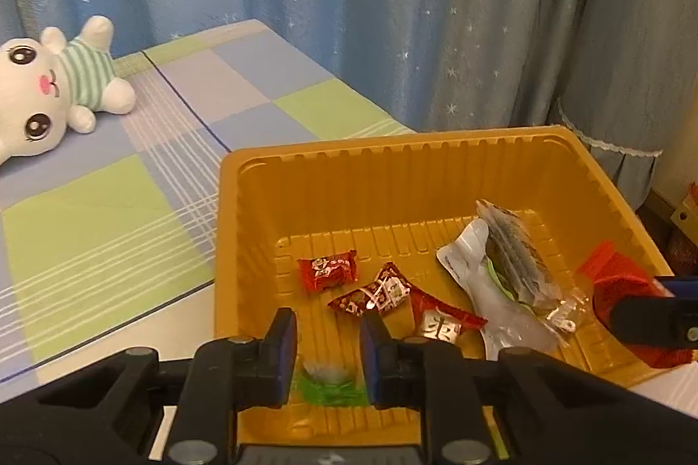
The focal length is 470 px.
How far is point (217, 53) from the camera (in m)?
0.569
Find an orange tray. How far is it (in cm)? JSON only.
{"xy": [396, 200], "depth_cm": 34.7}
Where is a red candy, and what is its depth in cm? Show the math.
Location: (329, 271)
Endpoints: (300, 277), (355, 267)
Size in the image = sqrt((355 - 300)^2 + (277 - 267)^2) = 56 px
Actual size: about 3.7 cm
Depth = focal length * actual size / size in the image = 470 * 3.7 / 56 = 31.1 cm
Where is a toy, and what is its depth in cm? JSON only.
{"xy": [41, 87], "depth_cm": 38.3}
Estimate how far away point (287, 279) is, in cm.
32.2
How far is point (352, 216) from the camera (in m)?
0.348
